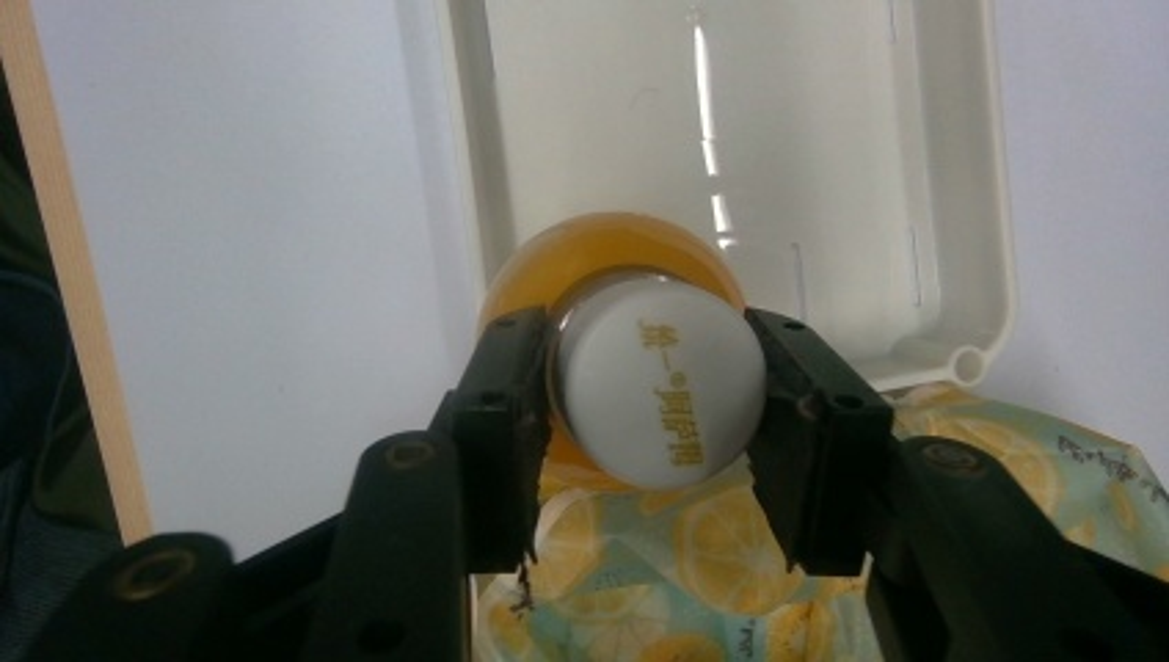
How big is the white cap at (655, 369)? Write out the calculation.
Real size: about 3.2 cm
Endpoints: (613, 284), (709, 476)
Size in pixels = sqrt((709 - 613)^2 + (476 - 284)^2) = 215 px
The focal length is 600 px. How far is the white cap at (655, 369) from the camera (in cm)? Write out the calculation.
Distance = focal length * real size / size in pixels = 600 * 3.2 / 215 = 8.9 cm
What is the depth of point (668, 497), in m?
0.19
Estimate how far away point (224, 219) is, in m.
0.23
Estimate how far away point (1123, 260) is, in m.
0.28
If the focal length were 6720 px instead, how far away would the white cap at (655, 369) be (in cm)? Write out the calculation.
Distance = focal length * real size / size in pixels = 6720 * 3.2 / 215 = 100.0 cm
